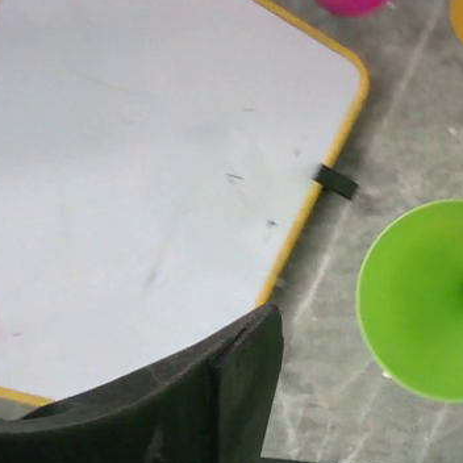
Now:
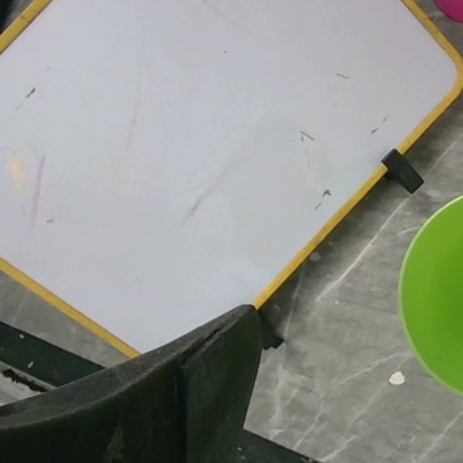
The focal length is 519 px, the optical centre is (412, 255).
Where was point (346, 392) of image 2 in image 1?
[348, 397]
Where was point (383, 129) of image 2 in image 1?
[305, 148]
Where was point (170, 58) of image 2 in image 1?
[78, 145]
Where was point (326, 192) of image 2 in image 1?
[271, 223]
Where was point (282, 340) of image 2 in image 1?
hidden
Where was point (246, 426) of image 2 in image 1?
[267, 453]
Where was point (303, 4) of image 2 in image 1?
[189, 53]
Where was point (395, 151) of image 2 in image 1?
[323, 167]
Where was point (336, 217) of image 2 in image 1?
[287, 243]
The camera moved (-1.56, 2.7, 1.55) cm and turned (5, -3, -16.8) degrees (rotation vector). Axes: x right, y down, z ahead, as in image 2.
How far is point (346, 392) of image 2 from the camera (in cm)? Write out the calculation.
In image 1: (348, 397)
Lens distortion: small
Without the rotation = (348, 397) rotated by (-5, 3, 16.8) degrees = (328, 424)
Disparity in y = 424 - 392 = 32 px
Pixels from centre = 424 - 255 = 169 px
Depth = (focal length * move down - pixels from centre * move ahead) / disparity = (519 * 2.7 - 169 * 1.55) / 32 = (1401.3 - 261.95) / 32 = 1139.35 / 32 = 35.6 cm
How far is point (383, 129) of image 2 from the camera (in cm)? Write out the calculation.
In image 1: (305, 148)
Lens distortion: small
Without the rotation = (305, 148) rotated by (-5, 3, 16.8) degrees = (362, 173)
Disparity in y = 173 - 129 = 44 px
Pixels from centre = 173 - 255 = -82 px
Depth = (focal length * move down - pixels from centre * move ahead) / disparity = (519 * 2.7 - (-82) * 1.55) / 44 = (1401.3 - (-127.1)) / 44 = 1528.4 / 44 = 34.7 cm
